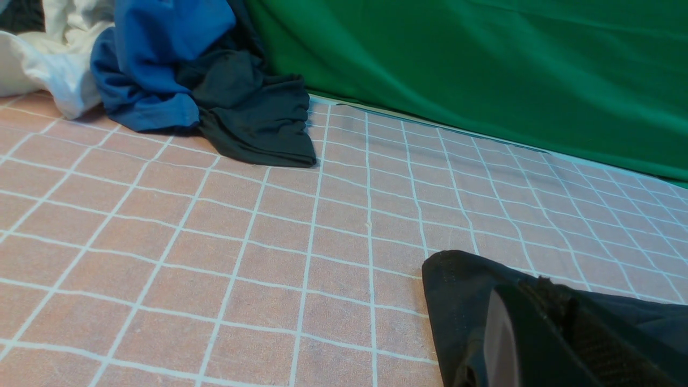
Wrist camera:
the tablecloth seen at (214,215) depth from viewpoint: 37 cm
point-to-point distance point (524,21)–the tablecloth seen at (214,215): 46 cm
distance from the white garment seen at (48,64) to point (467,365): 40 cm
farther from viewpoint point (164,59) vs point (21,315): point (164,59)
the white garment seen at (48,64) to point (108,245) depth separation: 9 cm
